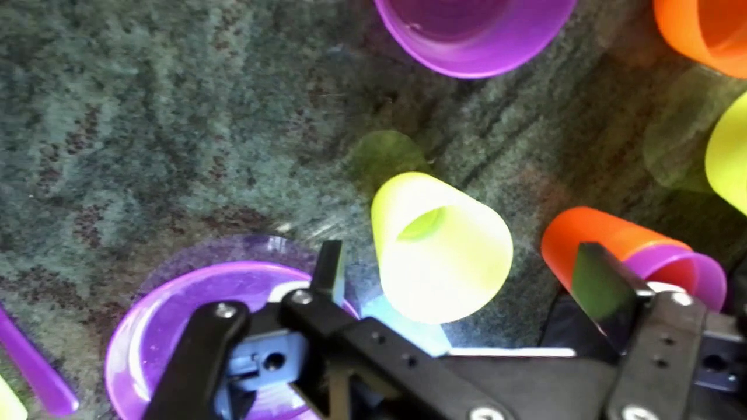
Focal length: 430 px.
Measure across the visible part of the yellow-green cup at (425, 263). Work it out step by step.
True span ≈ 7.5 cm
Edges: (399, 311), (464, 193)
Span in the image = sqrt((464 - 399)^2 + (311 - 193)^2) = 135 px
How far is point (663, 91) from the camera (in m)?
0.318
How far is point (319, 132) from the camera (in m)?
0.279
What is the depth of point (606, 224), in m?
0.298
